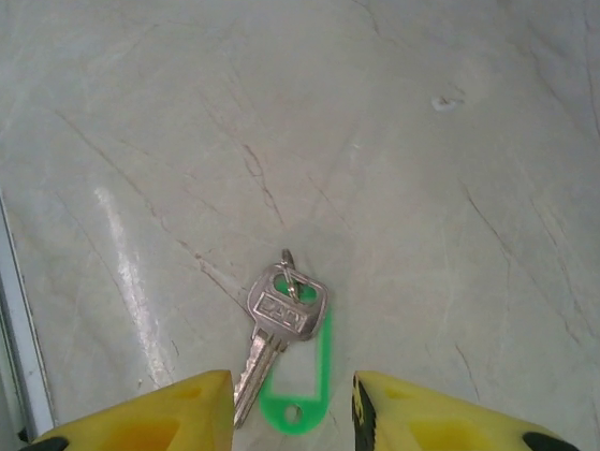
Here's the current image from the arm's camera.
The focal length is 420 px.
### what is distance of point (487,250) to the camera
The z-distance from the camera to point (487,250) is 14.1 centimetres.

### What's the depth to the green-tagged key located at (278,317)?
The estimated depth of the green-tagged key located at (278,317) from the camera is 13.6 centimetres.

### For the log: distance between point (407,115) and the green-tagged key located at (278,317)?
The 3D distance between point (407,115) and the green-tagged key located at (278,317) comes to 8.4 centimetres.

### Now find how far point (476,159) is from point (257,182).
The direct distance between point (257,182) and point (476,159) works out to 7.6 centimetres.

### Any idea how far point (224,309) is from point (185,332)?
Point (185,332) lies at a distance from point (224,309) of about 1.5 centimetres.

